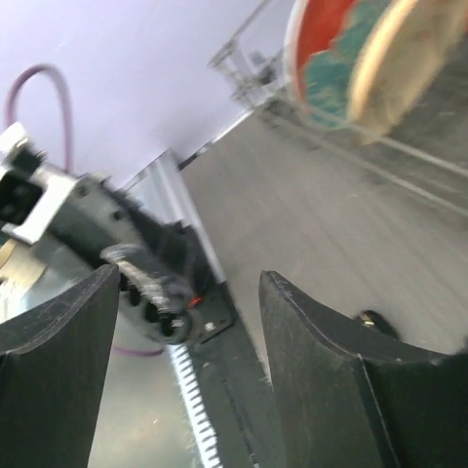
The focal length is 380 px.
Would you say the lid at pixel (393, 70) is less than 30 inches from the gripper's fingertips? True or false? True
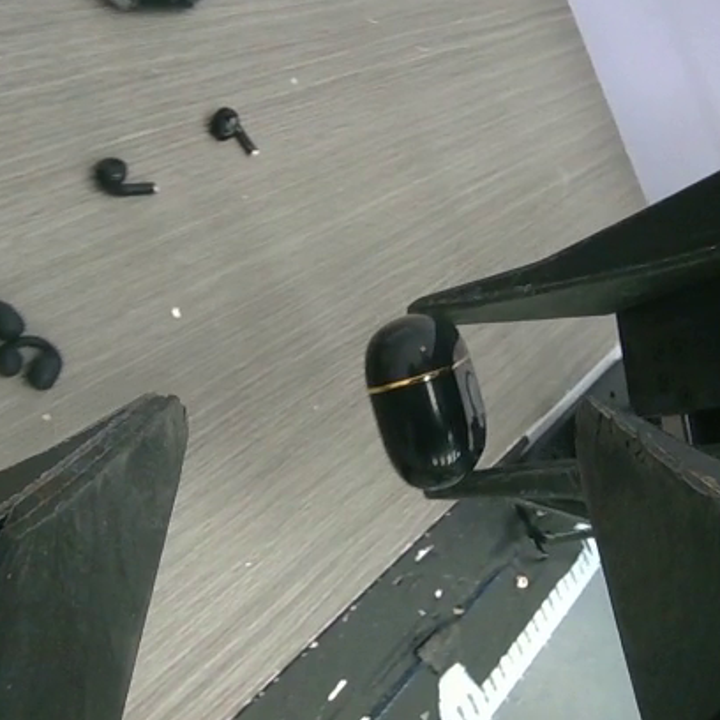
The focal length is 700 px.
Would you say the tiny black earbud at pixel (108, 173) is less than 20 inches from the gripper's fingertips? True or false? True
